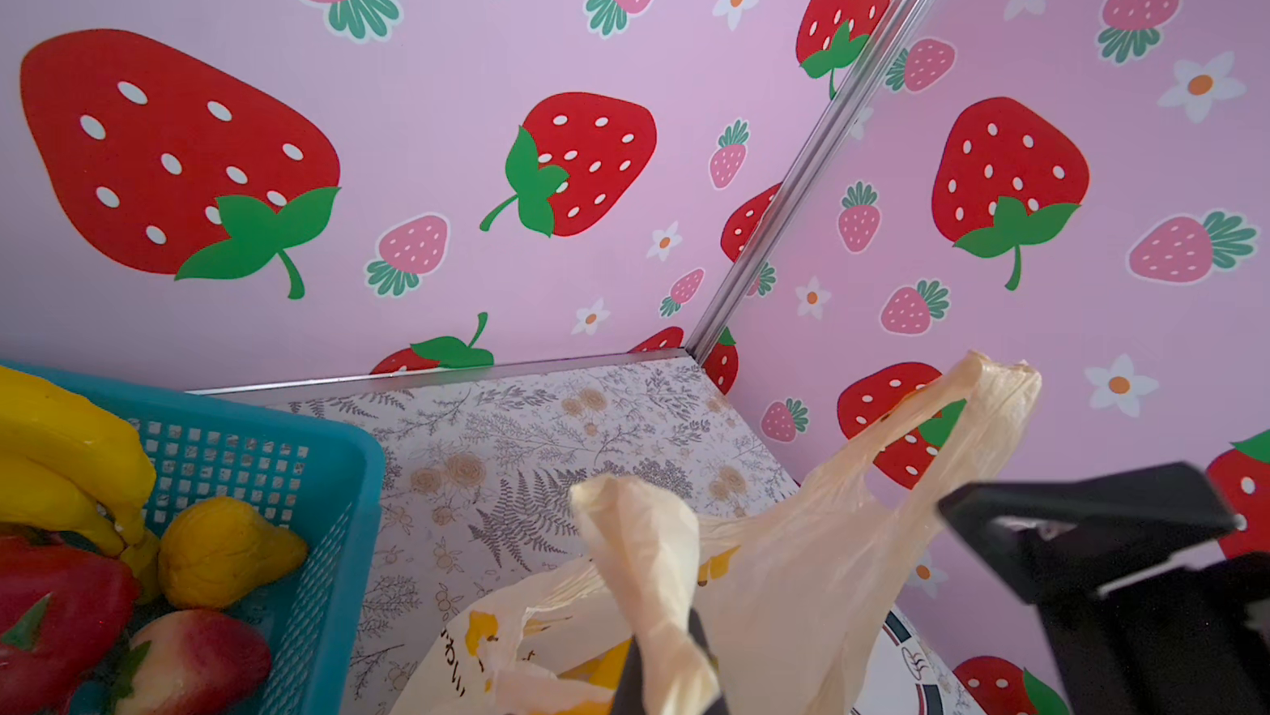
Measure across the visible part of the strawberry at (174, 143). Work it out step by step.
True size: about 15.9 cm
Edges: (132, 267), (202, 63)
Size in pixels = sqrt((202 - 132)^2 + (267 - 63)^2) = 216 px
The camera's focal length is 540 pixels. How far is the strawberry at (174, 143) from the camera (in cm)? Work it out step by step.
Depth = focal length * true size / size in pixels = 540 * 15.9 / 216 = 39.8 cm
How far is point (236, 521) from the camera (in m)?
0.358
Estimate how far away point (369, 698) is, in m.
0.381
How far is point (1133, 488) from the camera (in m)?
0.155
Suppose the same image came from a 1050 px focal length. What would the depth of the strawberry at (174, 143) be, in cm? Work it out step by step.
Depth = focal length * true size / size in pixels = 1050 * 15.9 / 216 = 77.3 cm
